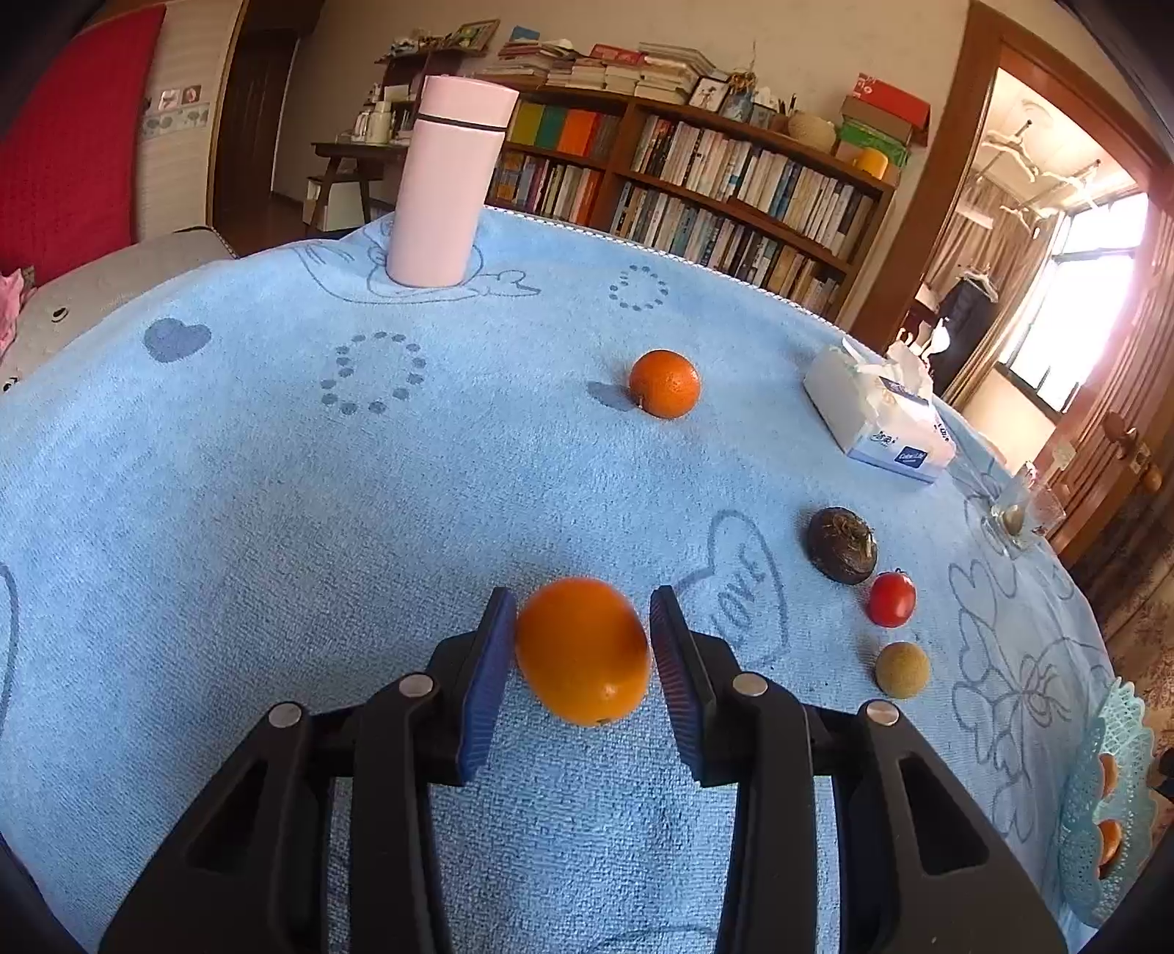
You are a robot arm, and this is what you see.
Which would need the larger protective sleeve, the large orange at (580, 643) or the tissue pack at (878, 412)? The tissue pack.
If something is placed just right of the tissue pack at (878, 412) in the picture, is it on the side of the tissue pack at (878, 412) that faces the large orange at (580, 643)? No.
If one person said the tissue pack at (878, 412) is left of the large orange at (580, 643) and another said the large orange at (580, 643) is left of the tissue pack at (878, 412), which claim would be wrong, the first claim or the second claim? The first claim.
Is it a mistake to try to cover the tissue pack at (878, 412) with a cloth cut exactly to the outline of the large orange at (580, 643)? Yes.
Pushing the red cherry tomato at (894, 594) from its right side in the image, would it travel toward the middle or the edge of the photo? The middle.
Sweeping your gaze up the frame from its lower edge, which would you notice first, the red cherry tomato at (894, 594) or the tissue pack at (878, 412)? The red cherry tomato.
